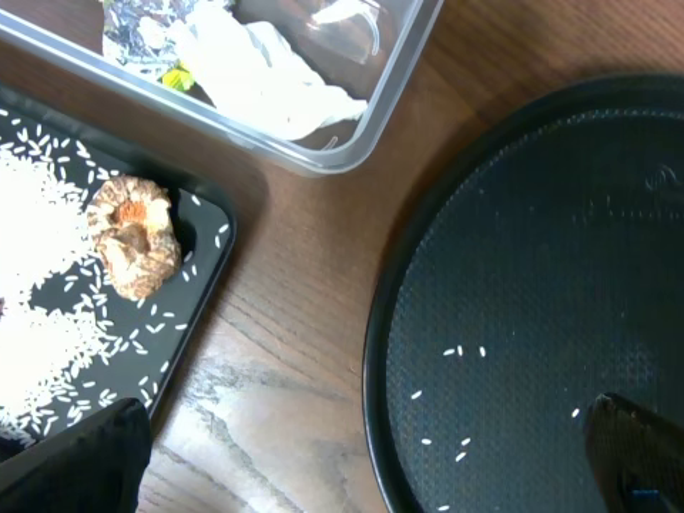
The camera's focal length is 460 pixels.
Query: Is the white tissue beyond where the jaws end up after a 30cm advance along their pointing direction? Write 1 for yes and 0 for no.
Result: 0
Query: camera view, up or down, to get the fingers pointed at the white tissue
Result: Up.
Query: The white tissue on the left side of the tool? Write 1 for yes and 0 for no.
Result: 1
